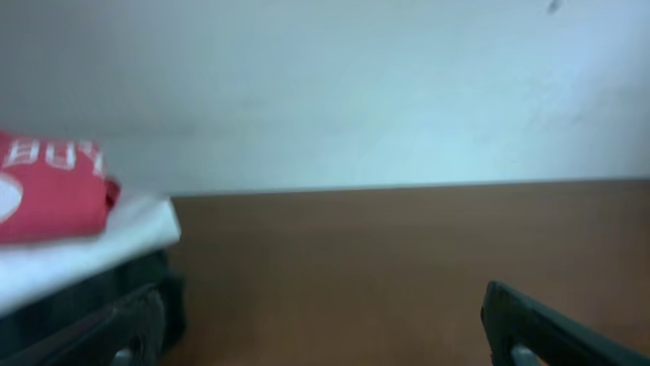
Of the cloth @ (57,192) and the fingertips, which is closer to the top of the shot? The cloth @ (57,192).
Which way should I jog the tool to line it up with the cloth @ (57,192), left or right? left
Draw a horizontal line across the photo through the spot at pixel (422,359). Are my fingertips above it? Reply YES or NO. YES.
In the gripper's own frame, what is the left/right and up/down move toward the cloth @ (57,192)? Left: 0.179m; down: 0.029m.
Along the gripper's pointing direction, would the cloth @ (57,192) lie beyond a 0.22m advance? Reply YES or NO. NO.
